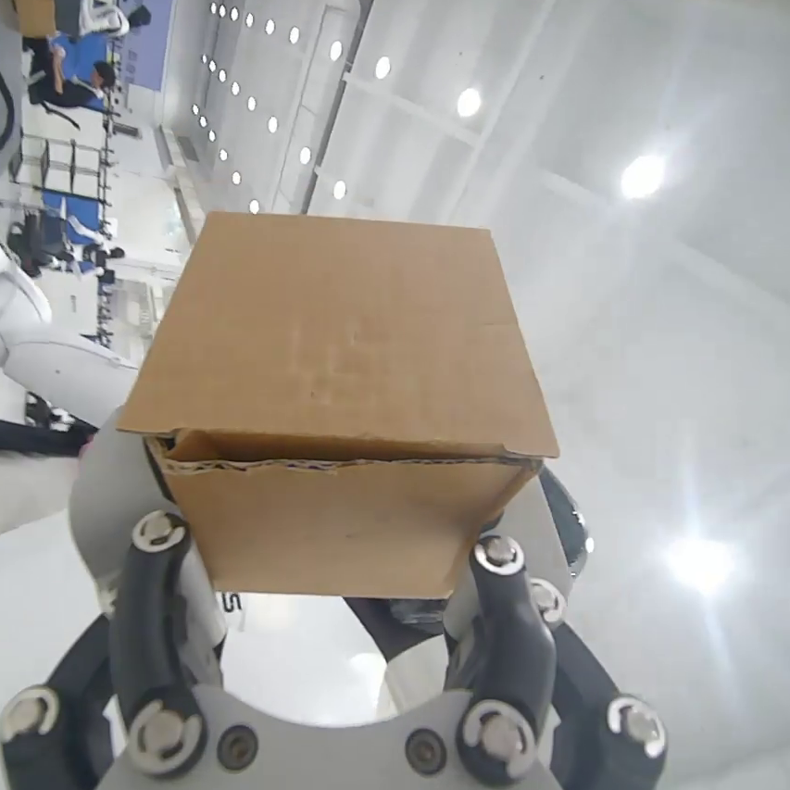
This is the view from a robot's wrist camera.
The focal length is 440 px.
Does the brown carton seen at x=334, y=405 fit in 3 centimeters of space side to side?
No
